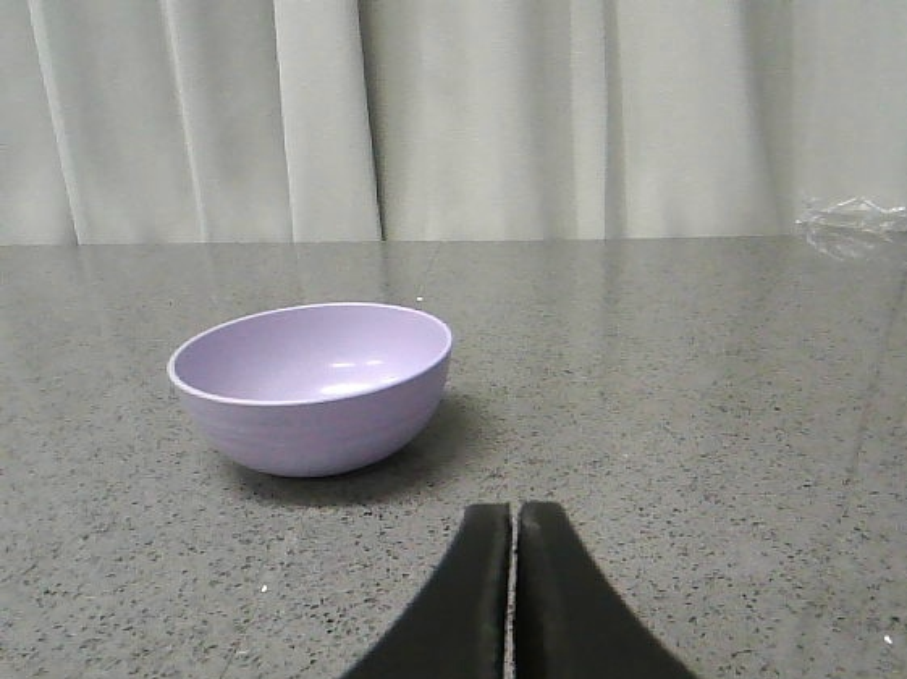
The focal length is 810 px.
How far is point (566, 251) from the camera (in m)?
0.799
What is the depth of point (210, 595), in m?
0.310
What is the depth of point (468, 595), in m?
0.089
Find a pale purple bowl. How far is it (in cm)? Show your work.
Location: (278, 421)
Endpoints: (185, 406), (445, 374)
Size in pixels = sqrt((445 - 185)^2 + (406 - 374)^2) = 262 px
True size ≈ 11.3 cm
Distance = focal length * true size / size in pixels = 810 * 11.3 / 262 = 34.9 cm
